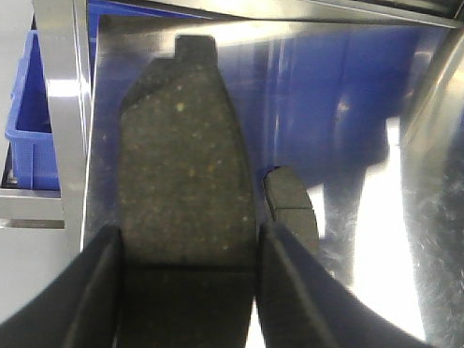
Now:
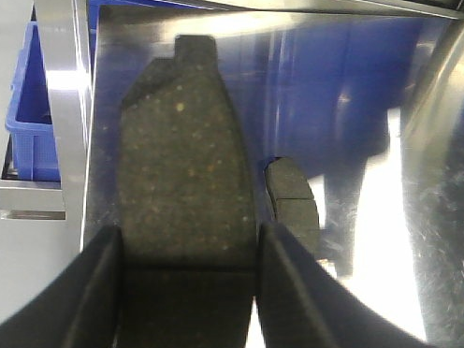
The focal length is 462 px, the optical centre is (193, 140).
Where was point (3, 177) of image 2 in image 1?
[2, 185]
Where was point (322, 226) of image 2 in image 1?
[321, 236]
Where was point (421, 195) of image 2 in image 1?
[420, 204]
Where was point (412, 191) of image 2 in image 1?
[411, 200]
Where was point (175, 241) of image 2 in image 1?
moved
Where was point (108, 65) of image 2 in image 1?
[107, 75]
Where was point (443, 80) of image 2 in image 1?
[442, 89]
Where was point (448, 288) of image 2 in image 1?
[447, 298]
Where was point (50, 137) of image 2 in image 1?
[50, 145]
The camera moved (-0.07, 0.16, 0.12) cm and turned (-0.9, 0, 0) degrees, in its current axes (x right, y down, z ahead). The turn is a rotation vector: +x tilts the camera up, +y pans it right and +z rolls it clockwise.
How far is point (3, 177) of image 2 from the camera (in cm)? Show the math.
Same point in image 1: (2, 185)
Lens distortion: small
Corrected for the turn = (2, 185) rotated by (0.9, 0, 0) degrees = (2, 178)
Shift in x = 2 − 3 = -1 px, too small to triangulate
Estimated depth ≈ 93.3 cm
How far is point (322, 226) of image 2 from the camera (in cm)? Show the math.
Same point in image 1: (321, 236)
Lens distortion: small
Corrected for the turn = (321, 236) rotated by (0.9, 0, 0) degrees = (321, 228)
Shift in y = 228 − 226 = 2 px, too small to triangulate
Estimated depth ≈ 38.5 cm
